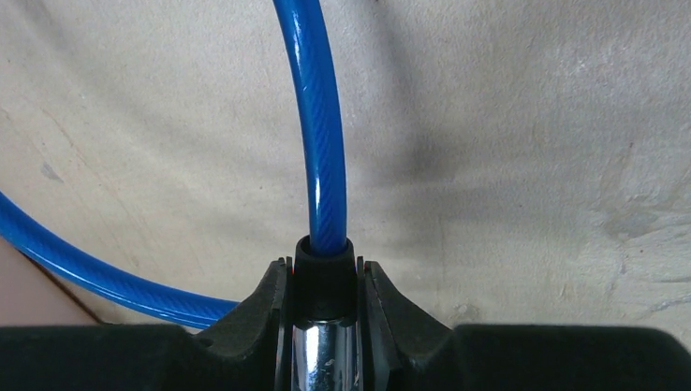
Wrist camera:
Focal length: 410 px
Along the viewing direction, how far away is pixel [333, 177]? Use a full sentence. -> The estimated depth of pixel [333, 177] from the camera is 4.7 in.
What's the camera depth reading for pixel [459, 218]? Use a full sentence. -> Measured from the camera, pixel [459, 218] is 6.8 in away.
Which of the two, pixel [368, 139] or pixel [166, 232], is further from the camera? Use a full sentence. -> Given pixel [368, 139] and pixel [166, 232], the farther one from the lens is pixel [166, 232].
